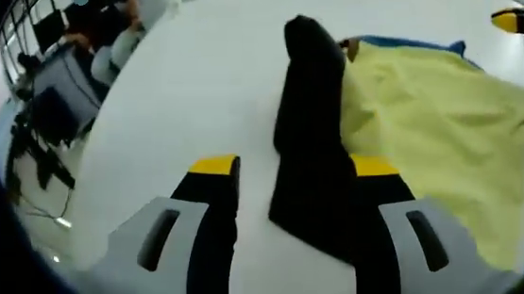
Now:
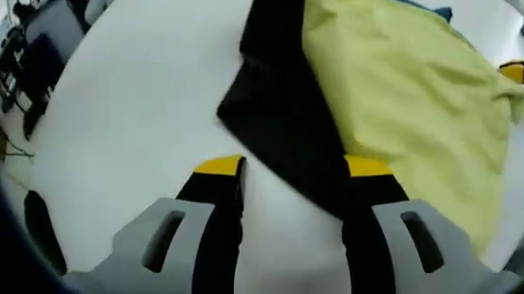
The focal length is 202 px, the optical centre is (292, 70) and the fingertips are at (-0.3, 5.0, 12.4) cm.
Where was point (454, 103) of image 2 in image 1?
[480, 150]
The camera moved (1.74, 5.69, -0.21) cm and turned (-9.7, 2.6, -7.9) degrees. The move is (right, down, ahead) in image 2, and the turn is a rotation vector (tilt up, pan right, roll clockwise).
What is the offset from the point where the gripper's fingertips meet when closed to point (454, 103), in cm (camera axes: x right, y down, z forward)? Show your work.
Same point in image 1: (480, 150)
Lens distortion: too large to triangulate
Depth ≈ 16.1 cm
Right of the camera ≈ 17.3 cm
Down from the camera ≈ 3.5 cm
Offset = (right, down, depth) - fingertips = (17.3, 3.5, 16.1) - (-0.3, 5.0, 12.4) = (17.6, -1.5, 3.7) cm
If I closed now, would that point be between the fingertips? no
